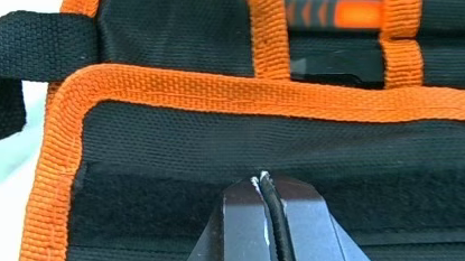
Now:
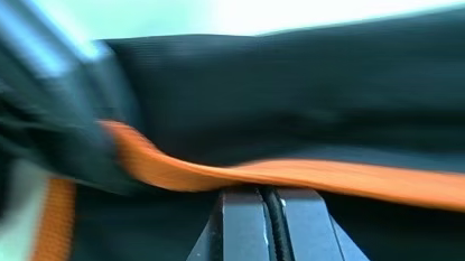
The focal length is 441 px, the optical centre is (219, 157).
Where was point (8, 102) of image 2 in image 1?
moved
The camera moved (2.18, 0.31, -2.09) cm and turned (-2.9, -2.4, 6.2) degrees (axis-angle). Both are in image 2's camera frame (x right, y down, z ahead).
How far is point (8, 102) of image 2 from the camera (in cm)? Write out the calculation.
Same point in image 1: it moved, so can't triangulate
Depth by eye ≈ 9.6 cm
